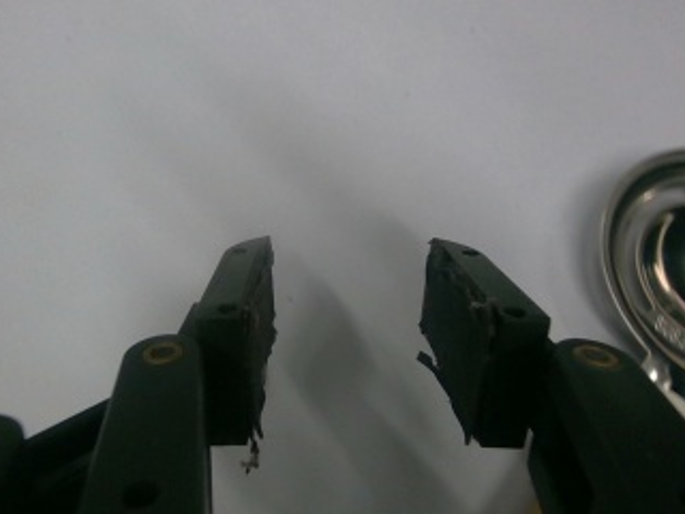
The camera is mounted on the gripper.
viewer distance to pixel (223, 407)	7 cm
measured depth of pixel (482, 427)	8 cm
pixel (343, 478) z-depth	12 cm
